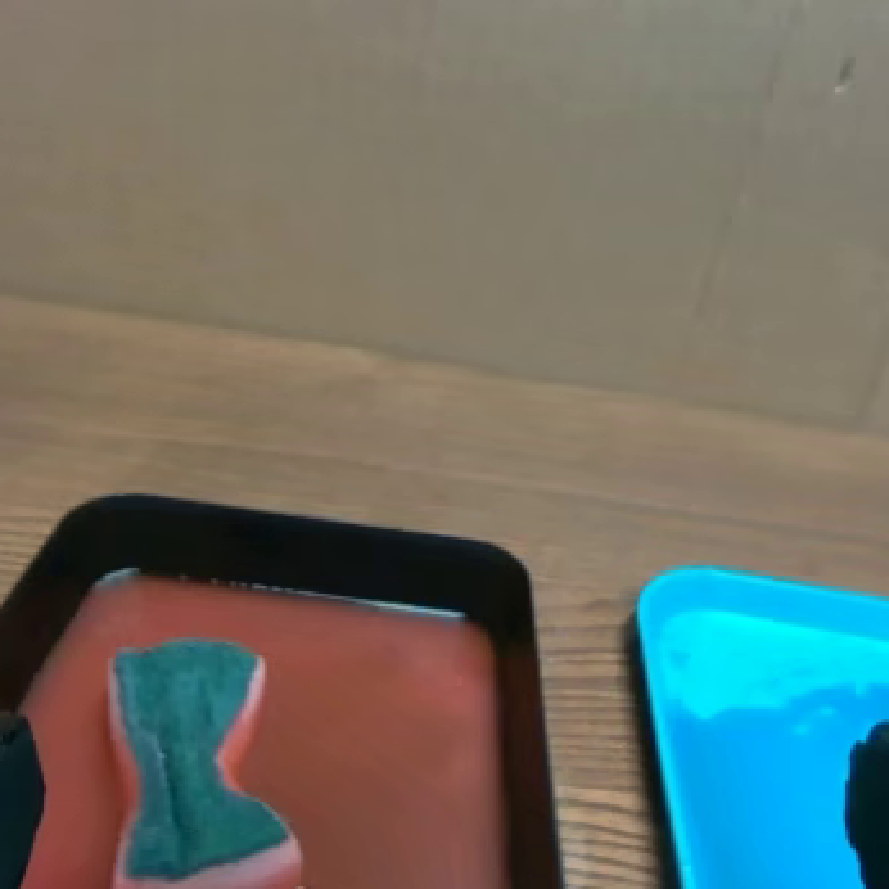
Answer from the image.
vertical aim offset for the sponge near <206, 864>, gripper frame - 0.124 metres down
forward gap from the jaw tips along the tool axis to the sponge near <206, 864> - 0.083 metres
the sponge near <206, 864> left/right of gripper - Left
